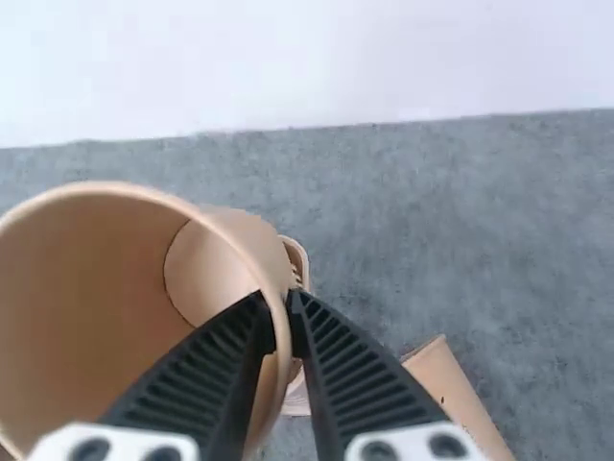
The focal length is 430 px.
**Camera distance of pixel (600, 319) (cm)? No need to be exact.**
Close to 32 cm.

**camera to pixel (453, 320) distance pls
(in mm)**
338 mm or so.

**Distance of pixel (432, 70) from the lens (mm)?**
Around 366 mm.

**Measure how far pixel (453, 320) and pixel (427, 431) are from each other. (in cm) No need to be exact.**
I'd say 28 cm.

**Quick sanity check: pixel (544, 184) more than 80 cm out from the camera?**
No.

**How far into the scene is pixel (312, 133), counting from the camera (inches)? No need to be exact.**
18 in.

